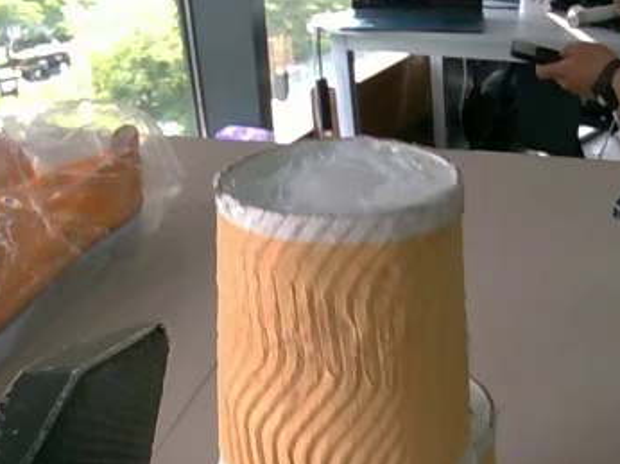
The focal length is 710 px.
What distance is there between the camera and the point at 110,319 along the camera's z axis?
431 mm

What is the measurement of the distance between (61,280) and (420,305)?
353 mm

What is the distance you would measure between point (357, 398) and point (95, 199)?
371 mm

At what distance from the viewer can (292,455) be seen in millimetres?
141

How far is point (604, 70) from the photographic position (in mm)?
1108

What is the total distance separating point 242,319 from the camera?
0.14 m

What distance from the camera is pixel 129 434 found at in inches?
3.32

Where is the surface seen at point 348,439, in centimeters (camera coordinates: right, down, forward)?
(0.8, 4.1, 13.7)

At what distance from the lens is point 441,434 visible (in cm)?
14.5

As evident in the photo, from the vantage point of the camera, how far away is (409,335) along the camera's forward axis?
0.447 feet

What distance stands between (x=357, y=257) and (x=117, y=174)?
0.39 m

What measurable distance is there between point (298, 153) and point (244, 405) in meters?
0.06

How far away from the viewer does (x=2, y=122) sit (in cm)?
51.9

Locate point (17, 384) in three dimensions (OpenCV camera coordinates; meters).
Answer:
(-0.031, 0.016, 0.074)

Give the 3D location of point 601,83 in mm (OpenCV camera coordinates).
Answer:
(458, -233, 1109)

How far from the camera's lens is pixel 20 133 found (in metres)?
0.52
